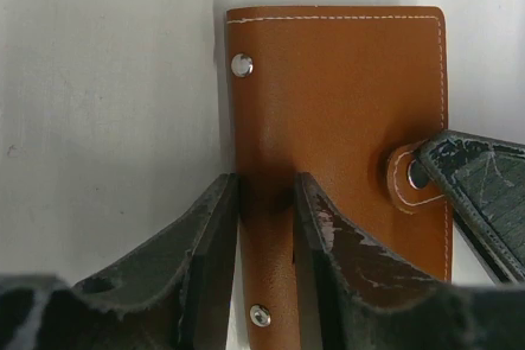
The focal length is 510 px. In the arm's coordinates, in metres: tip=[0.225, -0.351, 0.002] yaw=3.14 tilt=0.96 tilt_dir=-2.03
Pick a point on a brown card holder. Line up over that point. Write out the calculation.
Brown card holder: pixel (338, 94)
Where the gripper would land: (260, 184)
Gap right in the image ≈ 0.021 m
Gap up in the image ≈ 0.026 m
Image right, in the arm's axes = (cos(yaw), sin(yaw)) = (cos(3.14), sin(3.14)) = (-1.000, 0.002)
Image up, in the arm's axes = (-sin(yaw), cos(yaw)) = (-0.002, -1.000)
Move = gap right × image right + gap up × image up = 0.021 × (-1.000, 0.002) + 0.026 × (-0.002, -1.000) = (-0.021, -0.026) m
New position = tip + move = (0.225, -0.351) + (-0.021, -0.026) = (0.204, -0.377) m
Distance to move = √((-0.021)² + (-0.026)²) = 0.033 m
Lined up before moving (within 0.02 m)? 0.033 ≥ 0.02, so no
